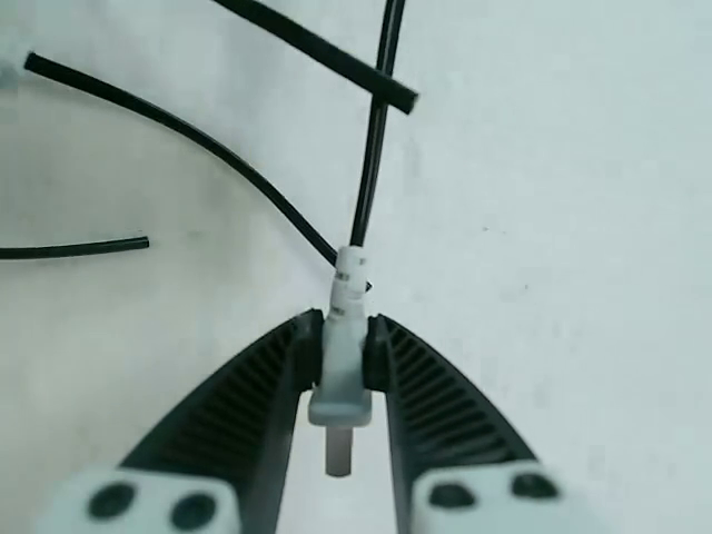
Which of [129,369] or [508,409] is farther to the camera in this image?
[508,409]

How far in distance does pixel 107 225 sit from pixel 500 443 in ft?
0.459

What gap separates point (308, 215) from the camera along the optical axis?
0.585 feet

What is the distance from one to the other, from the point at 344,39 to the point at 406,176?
0.168ft

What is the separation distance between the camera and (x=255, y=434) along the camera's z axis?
0.298 ft

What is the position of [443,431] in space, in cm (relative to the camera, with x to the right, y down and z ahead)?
(1.4, 3.0, 9.1)

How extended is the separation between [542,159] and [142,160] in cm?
14.4

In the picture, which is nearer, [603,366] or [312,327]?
[312,327]

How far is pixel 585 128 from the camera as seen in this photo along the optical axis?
196 millimetres

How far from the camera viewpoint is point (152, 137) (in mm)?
164

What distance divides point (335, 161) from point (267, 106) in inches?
1.15

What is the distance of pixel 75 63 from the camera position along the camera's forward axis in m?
0.157

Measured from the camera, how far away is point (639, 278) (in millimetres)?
209

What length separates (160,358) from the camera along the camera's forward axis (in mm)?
172

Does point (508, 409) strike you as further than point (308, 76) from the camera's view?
Yes

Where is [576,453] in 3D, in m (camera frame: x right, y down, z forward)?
(0.089, 0.078, 0.212)

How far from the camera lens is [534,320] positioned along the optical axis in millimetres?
202

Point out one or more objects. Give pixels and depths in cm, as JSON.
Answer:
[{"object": "small white-grey plug", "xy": [339, 373], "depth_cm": 12.7}]
